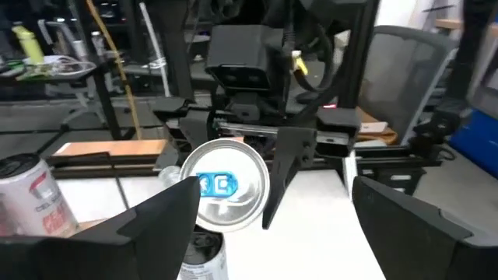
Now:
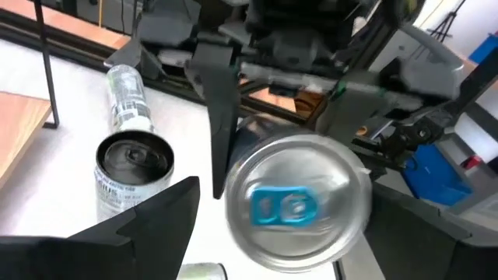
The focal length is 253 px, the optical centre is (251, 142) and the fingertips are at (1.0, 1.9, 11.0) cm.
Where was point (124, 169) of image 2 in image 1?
[192, 254]
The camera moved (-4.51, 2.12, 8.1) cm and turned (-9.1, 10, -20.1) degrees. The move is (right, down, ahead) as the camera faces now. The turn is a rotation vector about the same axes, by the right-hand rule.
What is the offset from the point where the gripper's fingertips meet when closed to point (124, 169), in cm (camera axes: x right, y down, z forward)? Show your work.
Same point in image 1: (192, 254)
Lens distortion: small
Without the rotation = (192, 254) rotated by (9.1, -10, 20.1) degrees = (118, 181)
Shift in y = 181 - 169 = 12 px
Pixels from centre = 181 - 142 = 39 px
Depth = (focal length * move down - pixels from centre * move ahead) / shift = (253 * 2.12 - 39 * 8.1) / 12 = (536.36 - 315.9) / 12 = 220.46 / 12 = 18.4 cm
Right of the camera = (x - centre x) * depth / focal length = (124 - 251) * 18.4 / 253 = -9.2 cm
Down from the camera = (y - centre y) * depth / focal length = (169 - 142) * 18.4 / 253 = 2.0 cm
Offset = (right, down, depth) - fingertips = (-9.2, 2.0, 18.4) - (1.0, 1.9, 11.0) = (-10.2, 0.1, 7.4) cm
Would closing now pinch that exact spot? no
